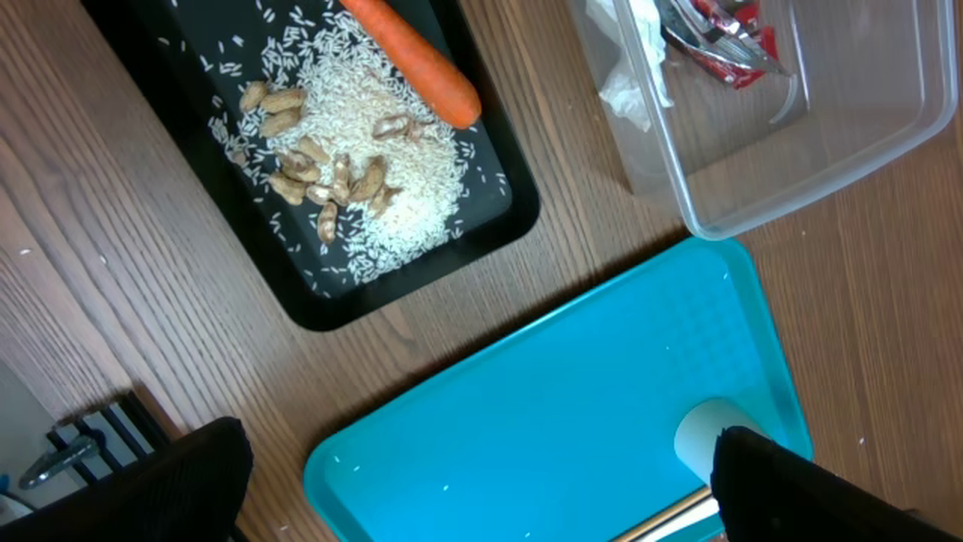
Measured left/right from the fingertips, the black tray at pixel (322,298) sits 12 centimetres to the left.
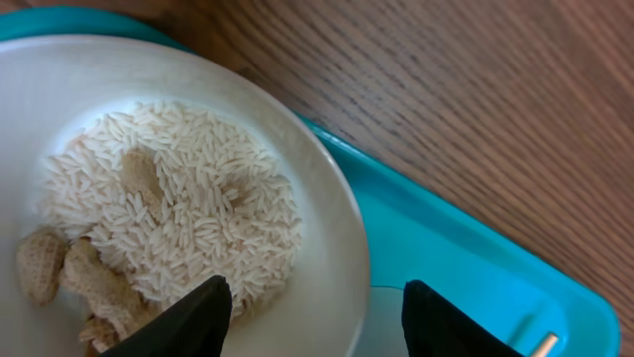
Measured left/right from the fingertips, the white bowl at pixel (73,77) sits 7 centimetres to the left.
